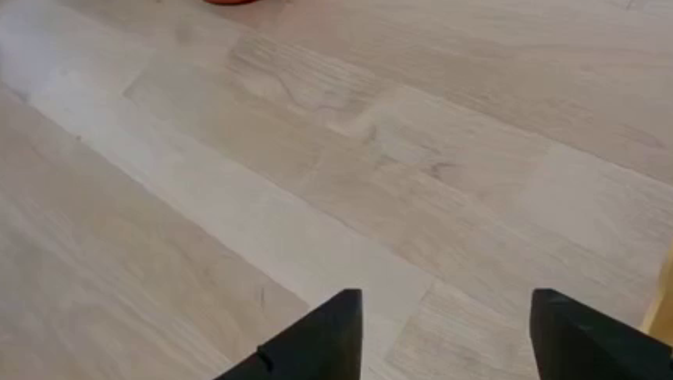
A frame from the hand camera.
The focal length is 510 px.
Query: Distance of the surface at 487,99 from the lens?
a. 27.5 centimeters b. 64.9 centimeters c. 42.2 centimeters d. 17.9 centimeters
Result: a
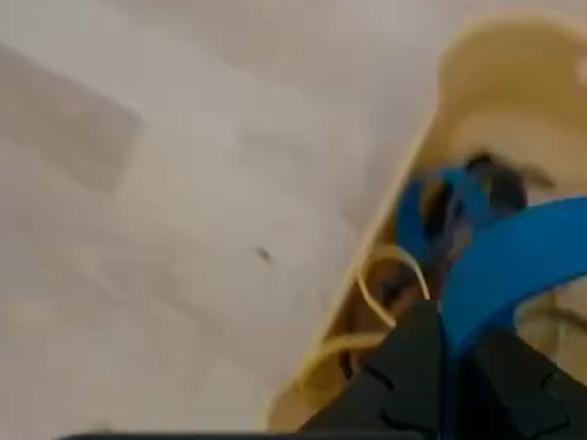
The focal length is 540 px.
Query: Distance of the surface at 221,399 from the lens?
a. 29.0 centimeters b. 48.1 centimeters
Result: a
